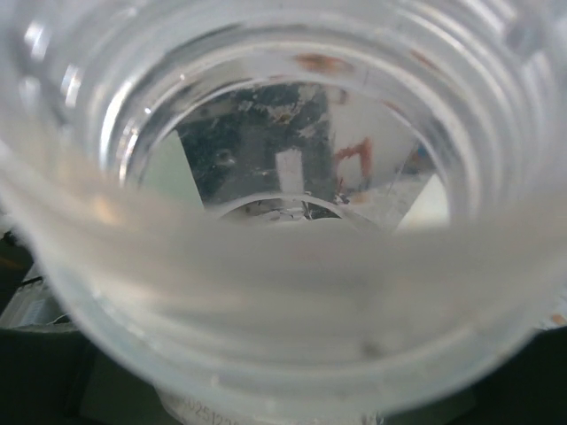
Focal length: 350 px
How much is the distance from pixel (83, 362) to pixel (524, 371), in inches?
That's roughly 1.7 in.

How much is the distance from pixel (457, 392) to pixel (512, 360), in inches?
That's roughly 0.3 in.

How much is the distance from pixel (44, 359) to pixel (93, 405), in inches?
That's roughly 0.4 in.

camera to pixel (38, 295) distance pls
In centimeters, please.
It's 92.8 cm away.

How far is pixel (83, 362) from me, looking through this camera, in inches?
1.4 in, roughly.

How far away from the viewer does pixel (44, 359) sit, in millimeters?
Estimated at 31 mm.

